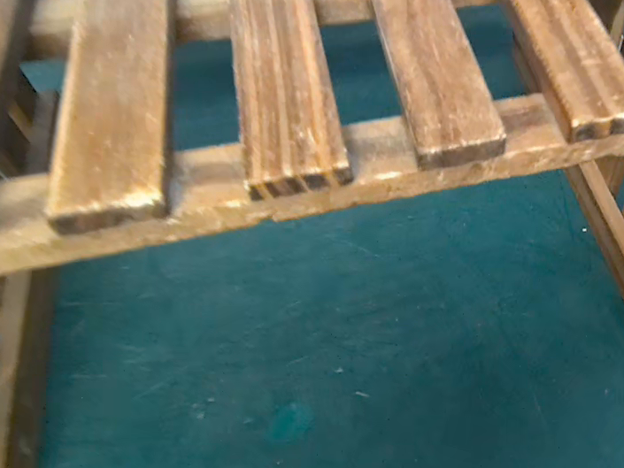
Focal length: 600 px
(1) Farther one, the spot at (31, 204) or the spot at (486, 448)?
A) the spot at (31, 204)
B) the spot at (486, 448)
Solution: B
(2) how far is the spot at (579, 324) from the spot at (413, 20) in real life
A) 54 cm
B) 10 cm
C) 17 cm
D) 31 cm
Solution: C
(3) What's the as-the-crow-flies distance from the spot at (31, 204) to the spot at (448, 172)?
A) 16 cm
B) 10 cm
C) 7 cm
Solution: B
